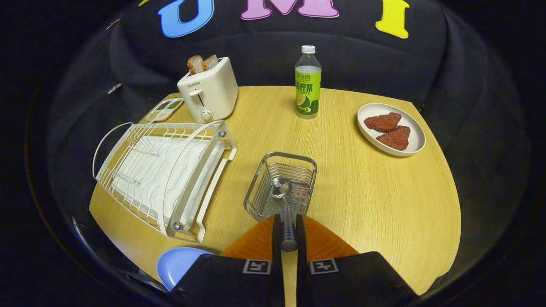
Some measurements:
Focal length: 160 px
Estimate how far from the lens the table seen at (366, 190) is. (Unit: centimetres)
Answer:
25.4
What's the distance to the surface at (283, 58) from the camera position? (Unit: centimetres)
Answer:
52.1
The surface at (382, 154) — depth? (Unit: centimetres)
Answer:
30.3
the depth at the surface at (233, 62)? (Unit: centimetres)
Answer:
55.3
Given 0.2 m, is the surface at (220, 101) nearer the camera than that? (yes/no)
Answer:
No.
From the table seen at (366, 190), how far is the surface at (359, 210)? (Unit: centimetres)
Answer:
4.8
